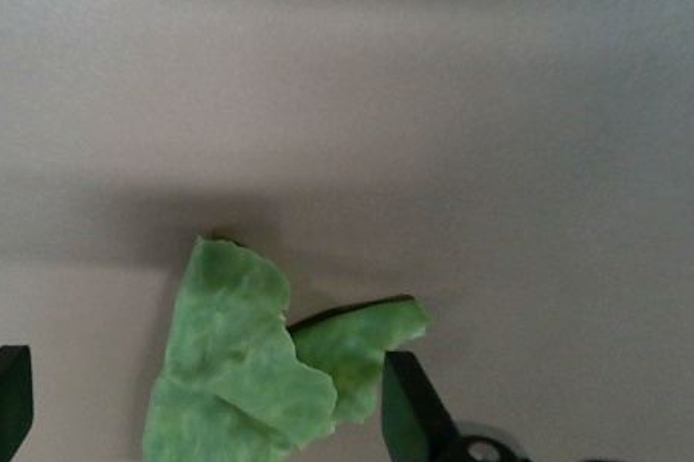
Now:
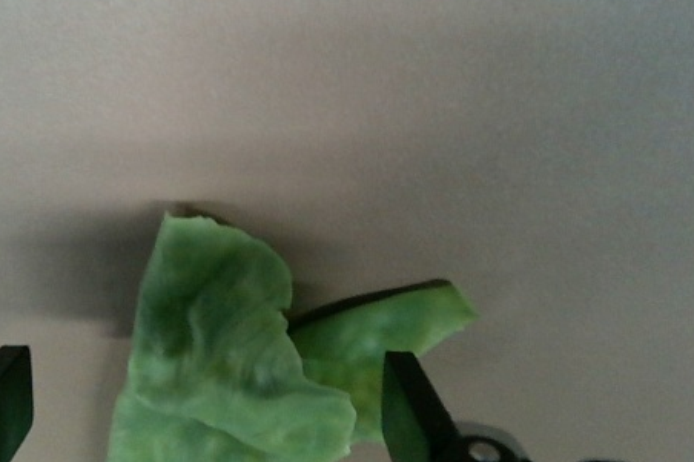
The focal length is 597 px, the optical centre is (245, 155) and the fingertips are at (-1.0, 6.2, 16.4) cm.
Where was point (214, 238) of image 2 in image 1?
[233, 257]
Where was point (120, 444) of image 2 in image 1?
[155, 417]
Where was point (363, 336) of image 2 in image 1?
[345, 337]
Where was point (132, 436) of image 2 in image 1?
[166, 411]
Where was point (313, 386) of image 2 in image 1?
[304, 368]
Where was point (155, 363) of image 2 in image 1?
[186, 351]
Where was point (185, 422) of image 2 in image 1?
[206, 401]
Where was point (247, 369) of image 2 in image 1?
[255, 355]
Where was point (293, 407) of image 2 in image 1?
[289, 387]
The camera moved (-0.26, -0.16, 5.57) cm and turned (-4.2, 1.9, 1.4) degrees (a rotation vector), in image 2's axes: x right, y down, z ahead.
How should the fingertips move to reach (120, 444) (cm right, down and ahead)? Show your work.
In image 1: (155, 417)
Lens distortion: small
Without the rotation = (155, 417) rotated by (4.2, -1.9, -1.4) degrees = (143, 370)
Parallax in y = 370 - 444 = -74 px
Pixels from centre = 370 - 155 = 215 px
Depth = (focal length * move down - pixels from centre * move ahead) / parallax = (597 * (-0.16) - 215 * 5.57) / (-74) = (-95.52 - 1197.55) / (-74) = -1293.07 / (-74) = 17.5 cm
Right of the camera = (x - centre x) * depth / focal length = (120 - 245) * 17.5 / 597 = -3.7 cm
Down from the camera = (y - centre y) * depth / focal length = (444 - 155) * 17.5 / 597 = 8.5 cm
From the fingertips = (right, down, depth) - fingertips = (-3.7, 8.5, 17.5) - (-1.0, 6.2, 16.4) = (-2.7, 2.3, 1.1) cm
Between the fingers? no
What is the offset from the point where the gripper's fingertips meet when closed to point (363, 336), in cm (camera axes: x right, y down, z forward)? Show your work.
In image 1: (345, 337)
Lens distortion: small
Without the rotation = (345, 337) rotated by (4.2, -1.9, -1.4) degrees = (327, 287)
Parallax in y = 287 - 336 = -49 px
Pixels from centre = 287 - 155 = 132 px
Depth = (focal length * move down - pixels from centre * move ahead) / parallax = (597 * (-0.16) - 132 * 5.57) / (-49) = (-95.52 - 735.24) / (-49) = -830.76 / (-49) = 17.0 cm
Right of the camera = (x - centre x) * depth / focal length = (363 - 245) * 17.0 / 597 = 3.4 cm
Down from the camera = (y - centre y) * depth / focal length = (336 - 155) * 17.0 / 597 = 5.2 cm
From the fingertips = (right, down, depth) - fingertips = (3.4, 5.2, 17.0) - (-1.0, 6.2, 16.4) = (4.4, -1.0, 0.6) cm
Between the fingers? maybe
